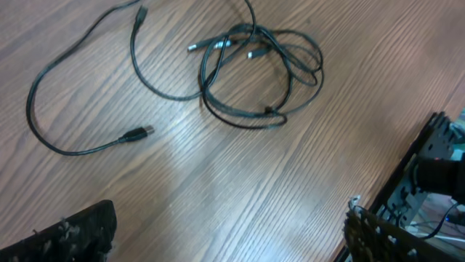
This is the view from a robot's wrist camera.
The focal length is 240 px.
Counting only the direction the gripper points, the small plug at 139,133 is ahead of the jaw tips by 22.5 centimeters.
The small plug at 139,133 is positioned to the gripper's left.
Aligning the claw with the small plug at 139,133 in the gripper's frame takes 13.1 centimeters left and 7.6 centimeters down.
